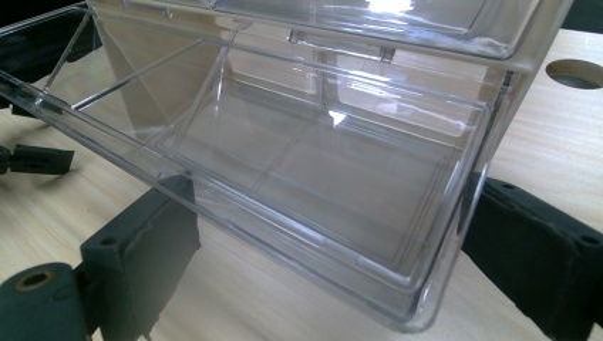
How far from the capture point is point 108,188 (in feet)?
0.868

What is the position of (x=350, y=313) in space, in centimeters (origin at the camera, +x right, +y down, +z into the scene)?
(2.8, 8.2, 17.6)

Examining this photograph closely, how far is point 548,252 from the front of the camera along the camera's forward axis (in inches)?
2.67

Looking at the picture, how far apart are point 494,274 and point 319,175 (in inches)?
6.14

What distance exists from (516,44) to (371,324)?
149 millimetres

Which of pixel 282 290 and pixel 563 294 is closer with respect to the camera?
pixel 563 294

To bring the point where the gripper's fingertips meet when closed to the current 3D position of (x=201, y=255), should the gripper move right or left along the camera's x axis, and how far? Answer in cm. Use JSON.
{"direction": "left", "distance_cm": 7.7}

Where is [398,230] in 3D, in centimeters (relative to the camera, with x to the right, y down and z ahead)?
(6.2, 3.9, 19.7)

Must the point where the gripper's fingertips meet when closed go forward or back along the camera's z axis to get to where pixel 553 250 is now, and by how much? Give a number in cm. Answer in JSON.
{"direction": "back", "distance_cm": 4.6}

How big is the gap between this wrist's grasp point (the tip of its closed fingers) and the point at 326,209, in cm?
10.4

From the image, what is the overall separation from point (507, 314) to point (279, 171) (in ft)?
0.546

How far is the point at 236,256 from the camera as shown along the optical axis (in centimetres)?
20.8

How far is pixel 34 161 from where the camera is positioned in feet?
0.835

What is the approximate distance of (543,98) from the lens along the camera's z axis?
0.269 meters

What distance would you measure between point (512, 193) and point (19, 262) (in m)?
0.306

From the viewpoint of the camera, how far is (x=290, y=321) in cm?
17.7

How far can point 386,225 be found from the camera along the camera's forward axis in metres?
0.201

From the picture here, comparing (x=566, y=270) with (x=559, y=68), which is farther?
(x=559, y=68)

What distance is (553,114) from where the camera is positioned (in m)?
0.256

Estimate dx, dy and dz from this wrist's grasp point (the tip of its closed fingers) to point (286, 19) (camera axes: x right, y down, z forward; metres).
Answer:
(-0.015, -0.073, 0.023)

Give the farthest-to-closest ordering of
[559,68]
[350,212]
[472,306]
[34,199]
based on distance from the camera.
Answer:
[559,68], [34,199], [350,212], [472,306]

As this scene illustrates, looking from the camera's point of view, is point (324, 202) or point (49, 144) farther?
point (49, 144)

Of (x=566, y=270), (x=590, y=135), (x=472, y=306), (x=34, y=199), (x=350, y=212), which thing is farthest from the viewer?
(x=34, y=199)

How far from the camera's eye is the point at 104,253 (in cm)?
6.1

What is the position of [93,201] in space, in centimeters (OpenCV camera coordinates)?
(-17.4, 2.6, 25.7)

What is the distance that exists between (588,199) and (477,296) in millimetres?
108

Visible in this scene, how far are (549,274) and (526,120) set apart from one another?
0.783 feet
